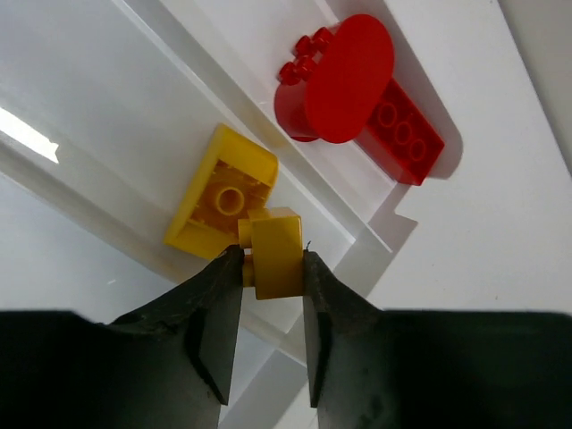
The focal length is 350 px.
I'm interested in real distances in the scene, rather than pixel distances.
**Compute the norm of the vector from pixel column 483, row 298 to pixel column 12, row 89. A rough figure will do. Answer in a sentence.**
In the real scene, pixel column 483, row 298 and pixel column 12, row 89 are separated by 0.36 meters, point to point.

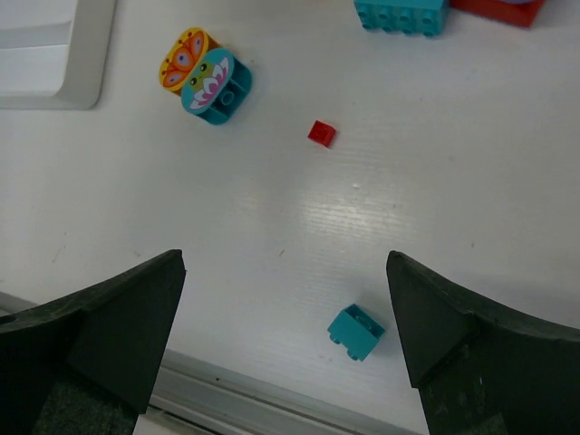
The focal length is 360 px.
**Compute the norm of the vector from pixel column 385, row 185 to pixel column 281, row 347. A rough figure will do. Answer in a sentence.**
In the real scene, pixel column 385, row 185 and pixel column 281, row 347 are separated by 0.16 meters, point to point.

